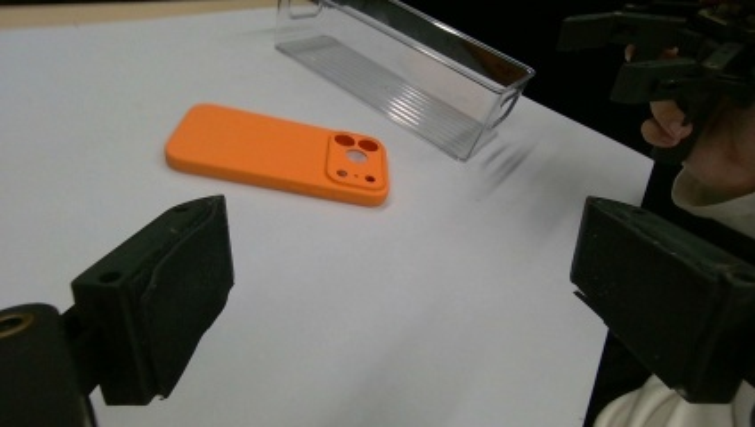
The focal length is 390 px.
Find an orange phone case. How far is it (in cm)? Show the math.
Position in the image: (232, 145)
Opposite edges: (175, 133), (387, 174)
Span in pixels = √((387 - 175)² + (174 - 133)²) = 216 px
Actual span ≈ 14.8 cm
Distance = focal length × actual span / span in pixels = 390 × 14.8 / 216 = 26.7 cm
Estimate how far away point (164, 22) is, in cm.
40.2
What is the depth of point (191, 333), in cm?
7.6
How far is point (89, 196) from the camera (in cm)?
21.7
